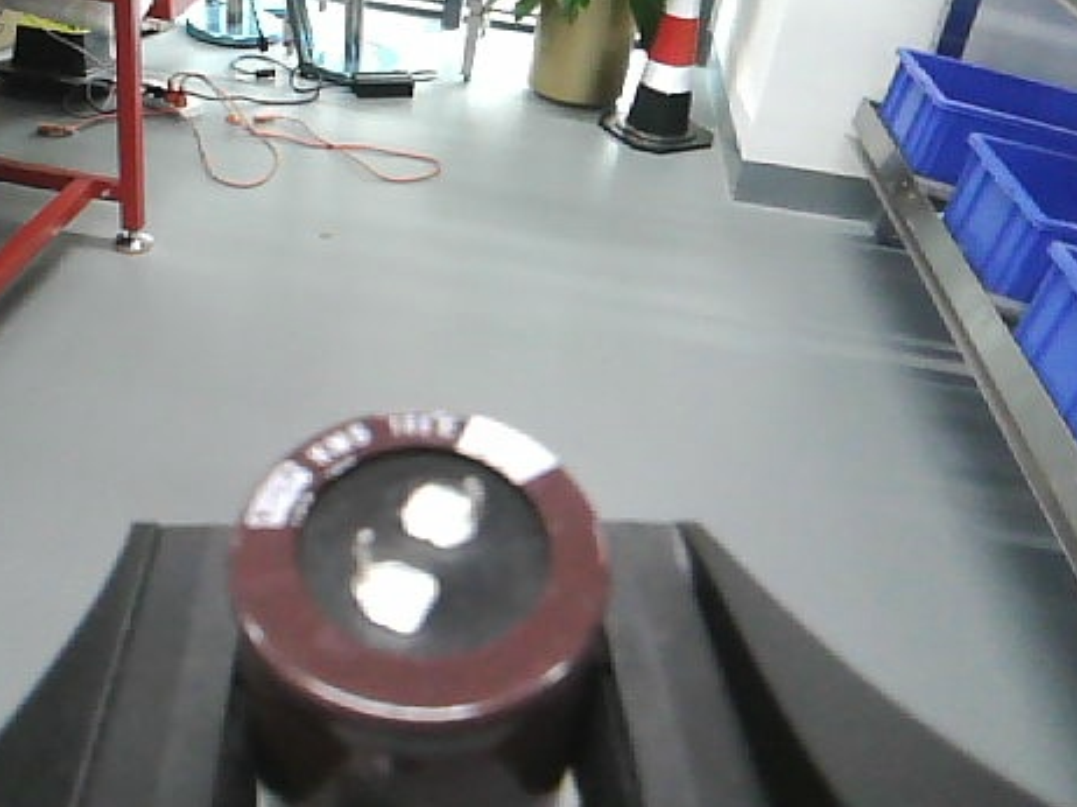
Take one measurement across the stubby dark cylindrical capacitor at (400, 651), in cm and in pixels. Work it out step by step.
True span ~ 2.7 cm
Endpoints: (245, 651), (595, 651)
Apparent span = 595 - 245 = 350 px
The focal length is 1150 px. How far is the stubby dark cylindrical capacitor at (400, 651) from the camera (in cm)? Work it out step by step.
Depth = focal length * true span / apparent span = 1150 * 2.7 / 350 = 8.9 cm
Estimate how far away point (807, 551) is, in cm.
183.6
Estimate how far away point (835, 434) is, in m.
2.125
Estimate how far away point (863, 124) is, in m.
2.819
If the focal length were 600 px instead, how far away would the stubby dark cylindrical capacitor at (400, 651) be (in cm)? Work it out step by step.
Depth = focal length * true span / apparent span = 600 * 2.7 / 350 = 4.6 cm
